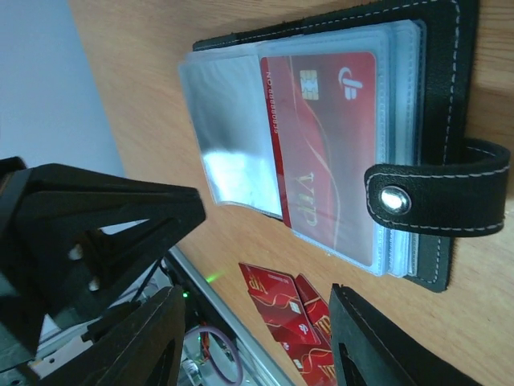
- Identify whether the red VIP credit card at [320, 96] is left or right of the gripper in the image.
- Right.
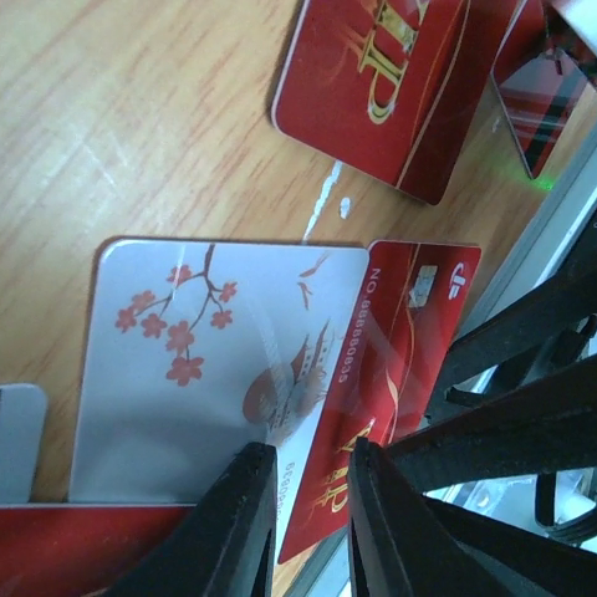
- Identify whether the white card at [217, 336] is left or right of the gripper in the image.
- Left.
